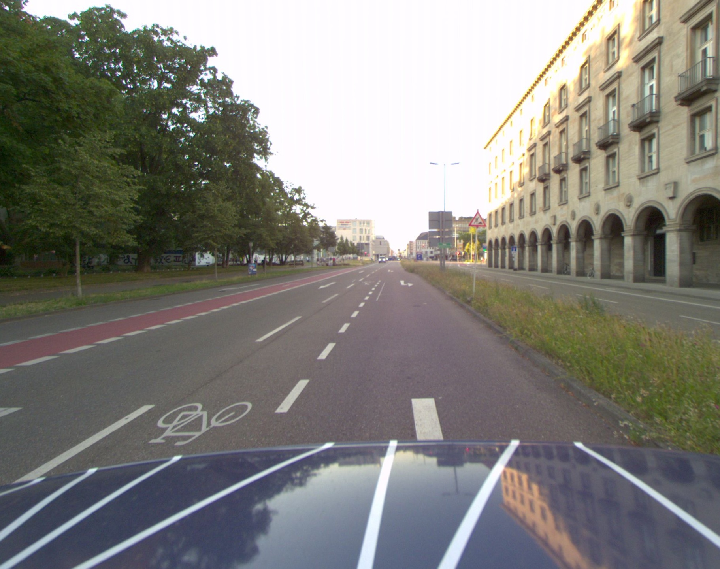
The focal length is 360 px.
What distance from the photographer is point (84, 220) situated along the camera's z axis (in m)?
14.6

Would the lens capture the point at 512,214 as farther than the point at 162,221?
Yes

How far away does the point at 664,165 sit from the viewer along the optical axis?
17831 millimetres

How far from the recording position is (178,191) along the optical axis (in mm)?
24308

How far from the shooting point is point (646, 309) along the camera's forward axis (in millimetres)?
11226

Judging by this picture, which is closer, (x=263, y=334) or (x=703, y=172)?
(x=263, y=334)

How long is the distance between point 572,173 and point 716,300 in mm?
18267

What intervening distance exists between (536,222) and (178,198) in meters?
33.2

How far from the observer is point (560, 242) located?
3120cm

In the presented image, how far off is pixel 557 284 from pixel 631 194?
23.8 feet

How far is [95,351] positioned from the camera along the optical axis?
24.9ft

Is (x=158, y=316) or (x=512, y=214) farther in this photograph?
(x=512, y=214)

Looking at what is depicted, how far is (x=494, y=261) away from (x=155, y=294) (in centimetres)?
4676

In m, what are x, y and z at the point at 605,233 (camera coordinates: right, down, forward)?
(17.78, -3.68, 24.09)

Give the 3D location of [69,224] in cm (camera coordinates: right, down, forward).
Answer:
(-1062, -228, 1430)

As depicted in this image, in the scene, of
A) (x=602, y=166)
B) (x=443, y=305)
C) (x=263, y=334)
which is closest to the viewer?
(x=263, y=334)

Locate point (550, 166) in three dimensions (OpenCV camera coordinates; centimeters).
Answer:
(1837, -1125, 3215)

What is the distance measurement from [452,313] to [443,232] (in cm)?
1939

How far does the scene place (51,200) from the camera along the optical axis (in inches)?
558

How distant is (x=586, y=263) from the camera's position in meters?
32.8

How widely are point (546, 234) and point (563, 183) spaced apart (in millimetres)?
5902

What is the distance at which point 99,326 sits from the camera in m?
10.7

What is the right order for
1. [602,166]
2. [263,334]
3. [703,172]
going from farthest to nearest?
[602,166], [703,172], [263,334]
